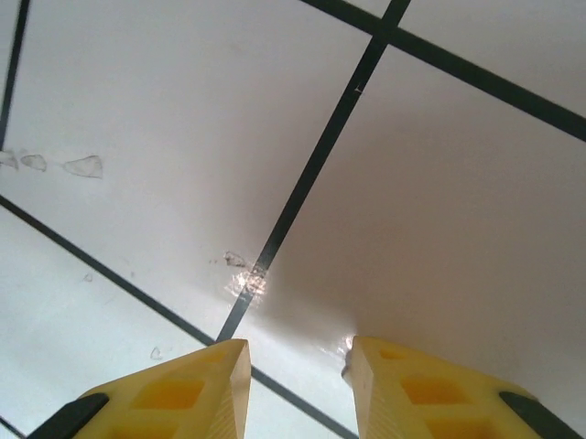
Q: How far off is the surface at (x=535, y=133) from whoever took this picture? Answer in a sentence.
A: The surface at (x=535, y=133) sits 7.7 cm from the camera.
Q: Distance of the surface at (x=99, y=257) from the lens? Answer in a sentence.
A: Relative to the camera, the surface at (x=99, y=257) sits at a depth of 12.0 cm.
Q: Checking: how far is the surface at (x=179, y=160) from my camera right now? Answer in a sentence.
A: From the viewpoint of this photo, the surface at (x=179, y=160) is 10.3 cm away.
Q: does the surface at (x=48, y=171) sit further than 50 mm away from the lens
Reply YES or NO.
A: YES
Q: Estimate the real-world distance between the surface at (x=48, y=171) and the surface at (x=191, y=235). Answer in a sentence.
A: The estimated distance from the surface at (x=191, y=235) to the surface at (x=48, y=171) is 5.5 cm.
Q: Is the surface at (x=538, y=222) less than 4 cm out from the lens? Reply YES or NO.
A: NO
